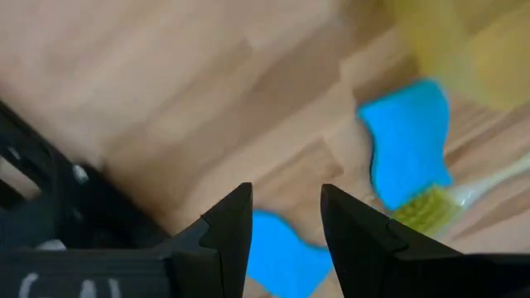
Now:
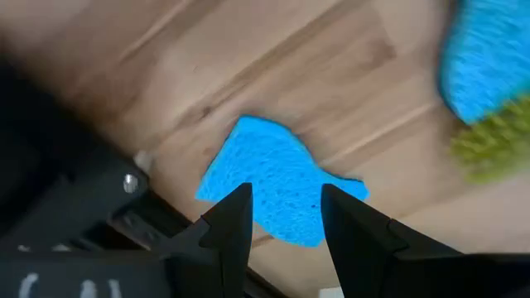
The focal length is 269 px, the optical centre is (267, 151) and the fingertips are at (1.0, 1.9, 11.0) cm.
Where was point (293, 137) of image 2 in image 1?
[283, 223]
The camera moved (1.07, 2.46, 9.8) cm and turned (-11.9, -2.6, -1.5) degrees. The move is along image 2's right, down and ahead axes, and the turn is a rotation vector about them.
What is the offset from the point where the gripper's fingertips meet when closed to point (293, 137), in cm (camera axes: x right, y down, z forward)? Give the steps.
In image 1: (283, 223)
Lens distortion: small
Corrected for the turn = (283, 223) rotated by (11.9, 2.6, 1.5) degrees = (293, 166)
Parallax in y = 166 − 137 = 29 px
Pixels from centre = 166 − 151 = 15 px
Depth = (focal length × move down − pixels from centre × move ahead) ÷ parallax = (269 × 2.46 − 15 × 9.8) ÷ 29 = (661.74 − 147) ÷ 29 = 514.74 ÷ 29 = 17.7 cm
Right of the camera = (x − centre x) × depth ÷ focal length = (293 − 267) × 17.7 ÷ 269 = 1.7 cm
Down from the camera = (y − centre y) × depth ÷ focal length = (137 − 151) × 17.7 ÷ 269 = -0.9 cm
Offset = (right, down, depth) − fingertips = (1.7, -0.9, 17.7) − (1.0, 1.9, 11.0) = (0.7, -2.8, 6.7) cm
Between the fingers? no
